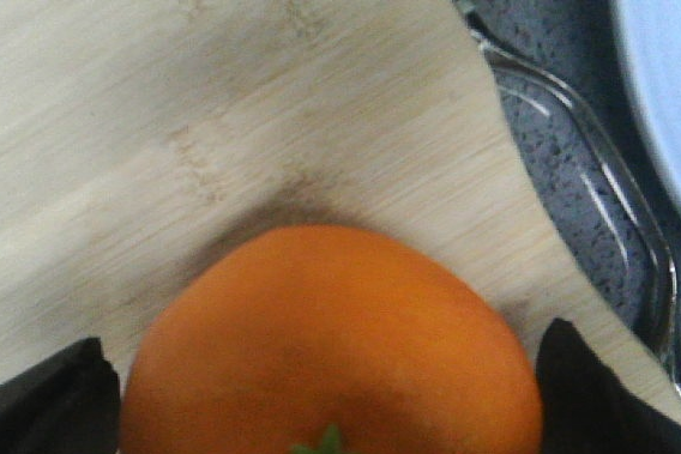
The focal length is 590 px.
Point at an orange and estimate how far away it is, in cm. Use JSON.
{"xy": [321, 332], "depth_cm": 8.7}
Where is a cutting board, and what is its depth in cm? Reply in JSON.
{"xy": [140, 134], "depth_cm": 13.5}
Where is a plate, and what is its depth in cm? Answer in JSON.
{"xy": [670, 38], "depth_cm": 13.9}
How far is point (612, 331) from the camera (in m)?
0.141
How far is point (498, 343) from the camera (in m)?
0.096
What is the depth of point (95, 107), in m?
0.135
